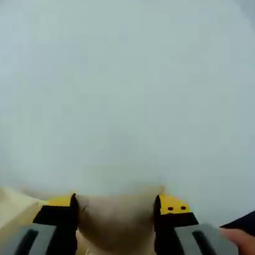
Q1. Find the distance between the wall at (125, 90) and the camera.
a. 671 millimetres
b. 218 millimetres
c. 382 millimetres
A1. b.

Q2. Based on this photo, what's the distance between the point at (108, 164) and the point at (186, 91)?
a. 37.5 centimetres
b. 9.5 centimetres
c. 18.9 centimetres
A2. c.

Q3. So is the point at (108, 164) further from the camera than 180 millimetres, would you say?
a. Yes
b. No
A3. a.

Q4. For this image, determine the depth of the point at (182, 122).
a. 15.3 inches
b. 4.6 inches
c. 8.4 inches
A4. c.

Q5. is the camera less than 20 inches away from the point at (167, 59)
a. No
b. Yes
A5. b.

